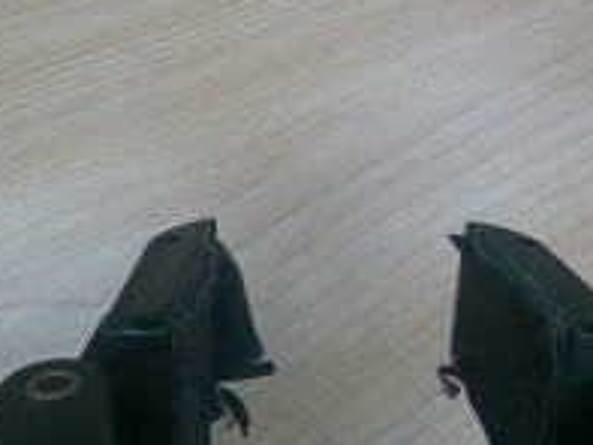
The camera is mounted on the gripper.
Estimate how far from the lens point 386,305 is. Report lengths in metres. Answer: about 0.172m
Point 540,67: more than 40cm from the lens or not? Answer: no
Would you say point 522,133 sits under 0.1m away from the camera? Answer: no
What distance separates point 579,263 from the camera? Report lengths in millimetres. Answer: about 179mm
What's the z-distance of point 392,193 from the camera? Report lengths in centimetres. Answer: about 18.6cm
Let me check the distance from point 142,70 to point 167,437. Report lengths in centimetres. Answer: about 14.7cm
